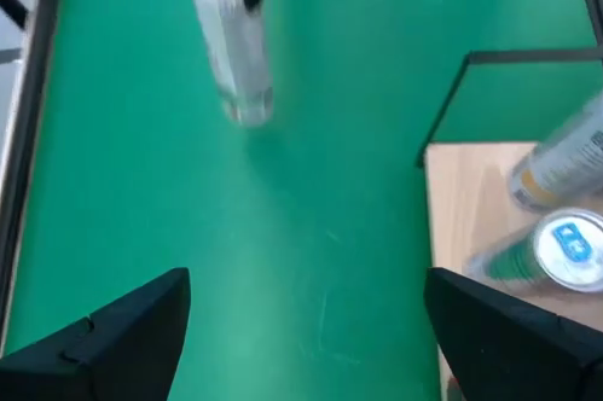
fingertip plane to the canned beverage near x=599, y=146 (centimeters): 16.6
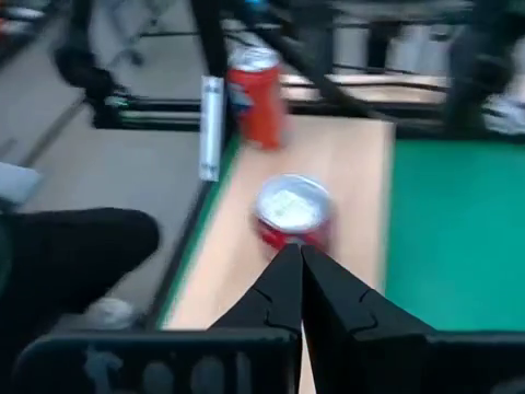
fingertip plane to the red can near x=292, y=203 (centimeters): 16.1
